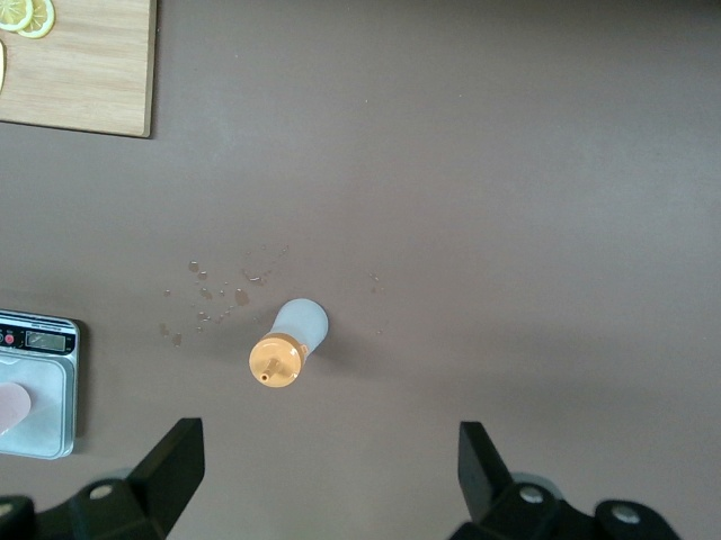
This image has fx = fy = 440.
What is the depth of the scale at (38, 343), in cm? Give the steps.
True size ≈ 19.9 cm
Edges: (39, 315), (39, 458)
Apparent size = 458 − 315 = 143 px
Depth = focal length × true size ÷ apparent size = 440 × 19.9 ÷ 143 = 61.2 cm
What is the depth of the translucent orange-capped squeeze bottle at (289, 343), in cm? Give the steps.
True size ≈ 4.9 cm
Edges: (270, 330), (308, 356)
Apparent size = √((308 − 270)² + (356 − 330)²) = 46 px
Depth = focal length × true size ÷ apparent size = 440 × 4.9 ÷ 46 = 46.9 cm
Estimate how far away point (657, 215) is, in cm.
56.1
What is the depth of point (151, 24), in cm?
54.5
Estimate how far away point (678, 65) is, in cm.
53.5
